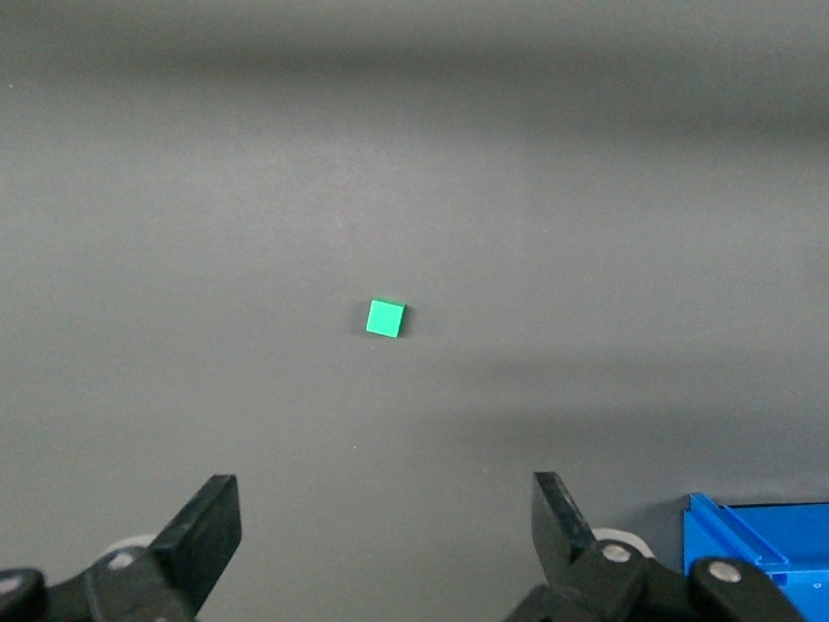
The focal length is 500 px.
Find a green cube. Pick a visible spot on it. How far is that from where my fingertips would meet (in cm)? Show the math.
Where the fingertips would meet: pixel (387, 506), depth ≈ 16.4 cm
Green cube: pixel (384, 323), depth ≈ 57.4 cm
Ahead = object depth - fingertip depth = 57.4 - 16.4 = 41.0 cm
Right of the fingertips ≈ -2.9 cm
Down from the fingertips ≈ -5.5 cm
Total distance = √(ahead² + right² + down²) = √(41.0² + (-2.9)² + (-5.5)²) = 41.5 cm
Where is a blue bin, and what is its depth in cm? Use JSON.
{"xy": [784, 538], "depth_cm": 52.5}
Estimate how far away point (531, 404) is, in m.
0.592
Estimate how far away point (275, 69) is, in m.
0.555
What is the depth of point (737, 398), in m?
0.580
